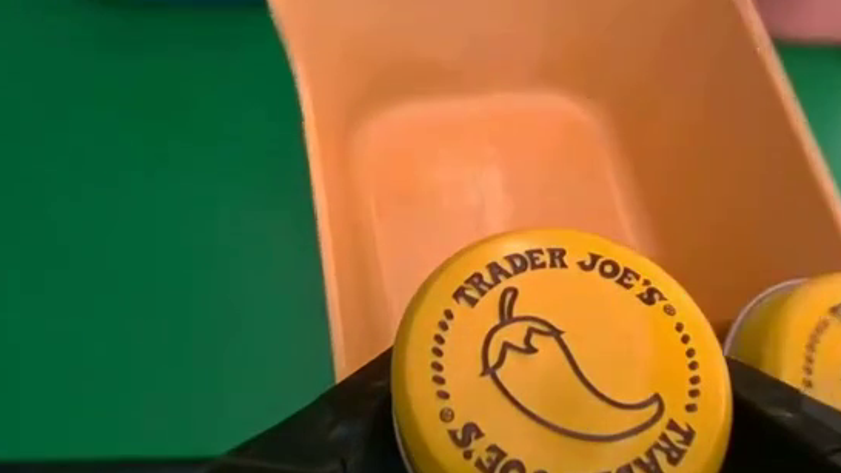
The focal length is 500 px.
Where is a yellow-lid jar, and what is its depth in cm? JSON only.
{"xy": [561, 389], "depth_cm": 7.6}
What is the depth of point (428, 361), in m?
0.075
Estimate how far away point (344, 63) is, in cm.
17.8
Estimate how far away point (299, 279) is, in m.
0.190
